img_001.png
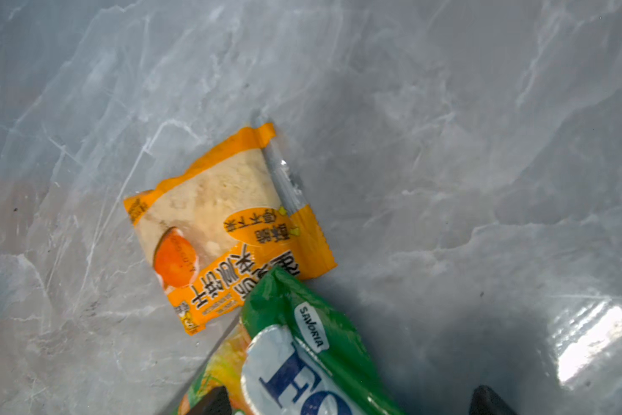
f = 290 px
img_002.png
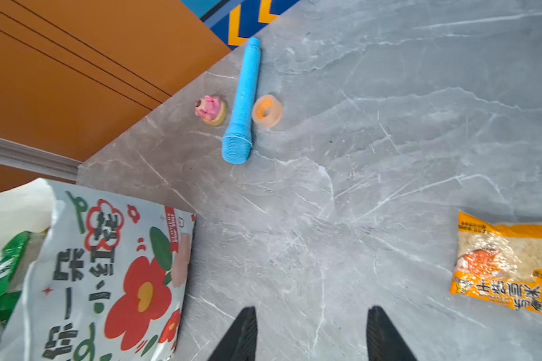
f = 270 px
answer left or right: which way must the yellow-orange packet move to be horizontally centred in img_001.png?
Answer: Right
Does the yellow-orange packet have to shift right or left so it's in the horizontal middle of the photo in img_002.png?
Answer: Left
